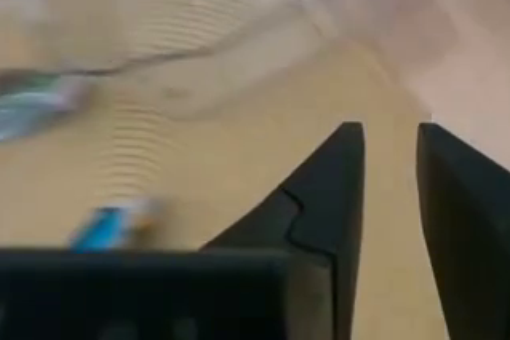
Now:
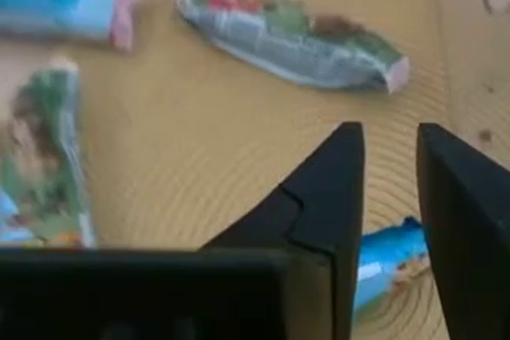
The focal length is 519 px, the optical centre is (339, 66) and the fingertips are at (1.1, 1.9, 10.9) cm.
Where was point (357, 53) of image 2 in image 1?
[23, 94]
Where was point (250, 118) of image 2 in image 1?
out of view
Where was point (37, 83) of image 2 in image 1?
out of view
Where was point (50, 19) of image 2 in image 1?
out of view
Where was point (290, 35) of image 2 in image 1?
out of view
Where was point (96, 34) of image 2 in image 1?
out of view
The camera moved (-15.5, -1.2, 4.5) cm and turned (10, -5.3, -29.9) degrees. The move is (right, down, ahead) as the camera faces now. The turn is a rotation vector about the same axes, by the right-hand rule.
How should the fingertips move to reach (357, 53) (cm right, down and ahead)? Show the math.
In image 1: (23, 94)
Lens distortion: small
Without the rotation = (23, 94) rotated by (-10, 5.3, 29.9) degrees = (88, 36)
Shift in x = 88 − 357 = -269 px
Pixels from centre = 88 − 339 = -251 px
Depth = (focal length × move right − pixels from centre × move ahead) ÷ shift = (519 × (-15.5) − (-251) × 4.5) ÷ (-269) = (-8044.5 − (-1129.5)) ÷ (-269) = -6915 ÷ (-269) = 25.7 cm
Right of the camera = (x − centre x) × depth ÷ focal length = (357 − 339) × 25.7 ÷ 519 = 0.9 cm
Down from the camera = (y − centre y) × depth ÷ focal length = (53 − 66) × 25.7 ÷ 519 = -0.6 cm
From the fingertips = (right, down, depth) − fingertips = (0.9, -0.6, 25.7) − (1.1, 1.9, 10.9) = (-0.2, -2.5, 14.8) cm
Between the fingers? no
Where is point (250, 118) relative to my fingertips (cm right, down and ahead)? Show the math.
In image 1: out of view, so can't triangulate
Estimated depth ≈ 25.6 cm
Right of the camera = (x − centre x) × depth ÷ focal length = (250 − 339) × 25.6 ÷ 519 = -4.4 cm
Down from the camera = (y − centre y) × depth ÷ focal length = (118 − 66) × 25.6 ÷ 519 = 2.6 cm
From the fingertips = (right, down, depth) − fingertips = (-4.4, 2.6, 25.6) − (1.1, 1.9, 10.9) = (-5.5, 0.7, 14.7) cm
Between the fingers? no
